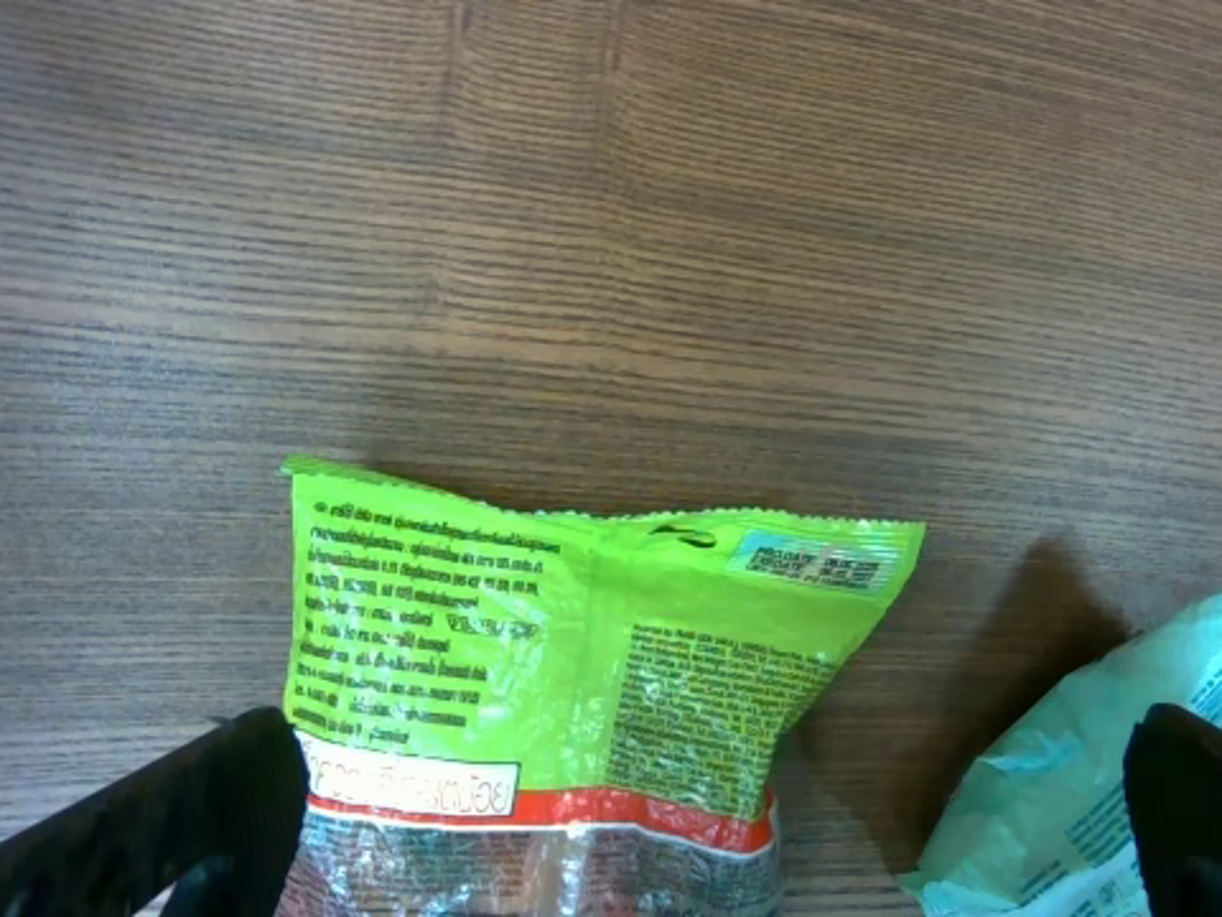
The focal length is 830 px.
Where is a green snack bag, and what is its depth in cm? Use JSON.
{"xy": [556, 666], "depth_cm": 17.9}
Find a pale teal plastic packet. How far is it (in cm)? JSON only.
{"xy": [1032, 852], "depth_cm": 21.3}
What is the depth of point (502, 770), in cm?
17.6
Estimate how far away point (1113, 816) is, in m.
0.213
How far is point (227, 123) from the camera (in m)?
0.184
